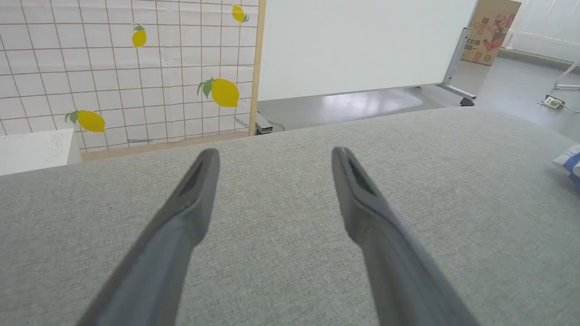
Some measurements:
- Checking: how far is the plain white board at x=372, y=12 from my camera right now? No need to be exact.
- About 1.06 metres.
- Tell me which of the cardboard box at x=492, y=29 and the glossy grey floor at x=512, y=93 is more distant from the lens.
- The cardboard box.
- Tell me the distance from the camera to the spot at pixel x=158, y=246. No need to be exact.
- About 0.07 metres.
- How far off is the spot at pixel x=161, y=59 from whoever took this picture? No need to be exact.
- About 0.63 metres.
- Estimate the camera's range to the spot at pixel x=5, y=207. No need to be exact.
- About 0.18 metres.
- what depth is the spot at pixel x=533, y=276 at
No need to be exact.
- About 0.20 metres.
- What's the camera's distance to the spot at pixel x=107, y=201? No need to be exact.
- About 0.20 metres.
